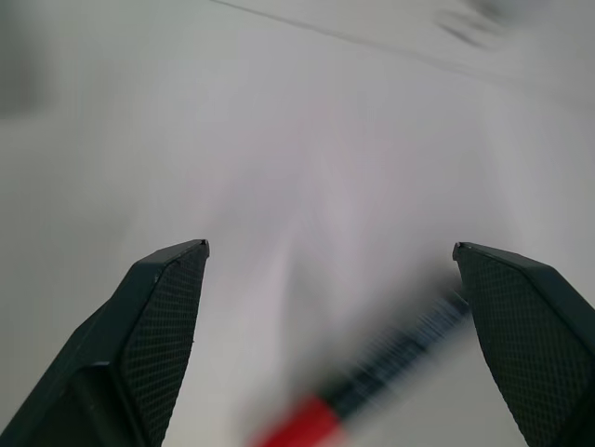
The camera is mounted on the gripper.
farther from lens, the point at column 465, row 277 or the point at column 138, row 408: The point at column 465, row 277.
the point at column 318, row 419 z distance from camera: 14.0 cm.
viewer distance to the point at column 567, row 427: 6.0 cm.
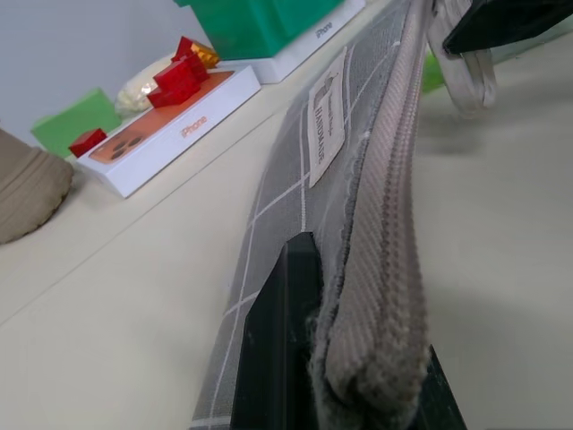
farther from lens, the point at column 347, row 250 or the point at column 495, row 33: The point at column 495, row 33.
the point at column 125, row 252 z distance from camera: 24.7 cm.
viewer distance to the point at column 138, row 187: 32.2 cm.
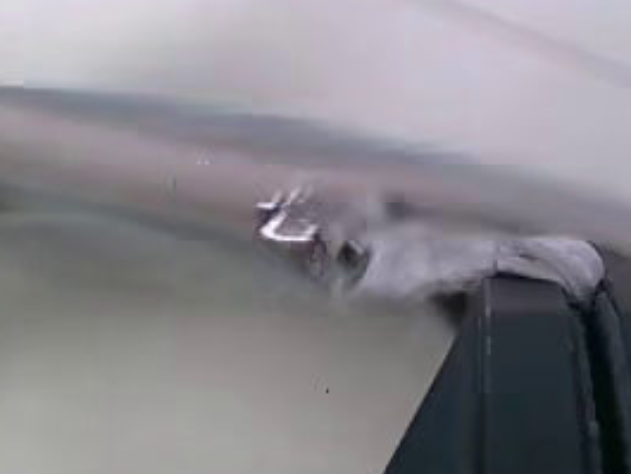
the point at column 527, row 270 z distance from camera: 8.3 cm.
viewer distance to the point at column 522, row 439: 6.3 cm.
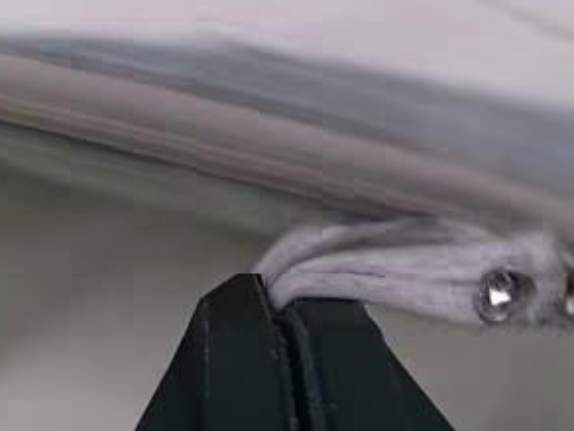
the point at column 217, row 300 z distance from camera: 8.0 cm.
viewer distance to the point at column 331, row 227: 9.0 cm.
